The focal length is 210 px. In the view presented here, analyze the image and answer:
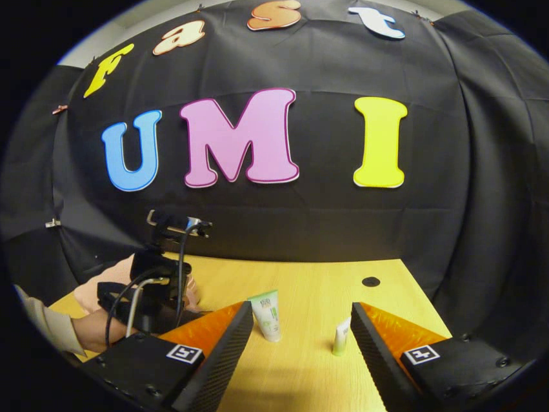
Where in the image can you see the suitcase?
(97, 286)

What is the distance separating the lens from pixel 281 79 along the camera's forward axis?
506 mm

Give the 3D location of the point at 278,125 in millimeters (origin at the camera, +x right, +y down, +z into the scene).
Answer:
(5, -254, 539)

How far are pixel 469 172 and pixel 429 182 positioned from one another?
204 mm

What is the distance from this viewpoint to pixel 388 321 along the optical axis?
0.092 meters

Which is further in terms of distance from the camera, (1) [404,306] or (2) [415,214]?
(2) [415,214]

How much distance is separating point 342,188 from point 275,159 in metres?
0.215

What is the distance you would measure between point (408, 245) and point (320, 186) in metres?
0.397

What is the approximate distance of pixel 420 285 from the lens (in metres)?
0.633

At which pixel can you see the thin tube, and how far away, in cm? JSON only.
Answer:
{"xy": [341, 338], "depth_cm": 25.8}

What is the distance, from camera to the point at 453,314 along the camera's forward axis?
462 millimetres

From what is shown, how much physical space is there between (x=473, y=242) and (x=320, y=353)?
2.163ft

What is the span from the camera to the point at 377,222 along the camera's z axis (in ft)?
1.944

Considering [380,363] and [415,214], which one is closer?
[380,363]

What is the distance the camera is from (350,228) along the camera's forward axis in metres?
0.613

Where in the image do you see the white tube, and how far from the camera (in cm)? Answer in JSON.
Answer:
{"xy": [266, 315], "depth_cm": 32.9}

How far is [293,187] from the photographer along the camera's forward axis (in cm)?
59.4

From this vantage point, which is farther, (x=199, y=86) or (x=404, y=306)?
(x=199, y=86)

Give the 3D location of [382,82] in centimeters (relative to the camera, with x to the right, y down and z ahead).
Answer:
(31.2, -43.8, 46.6)

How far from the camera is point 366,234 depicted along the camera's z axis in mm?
611
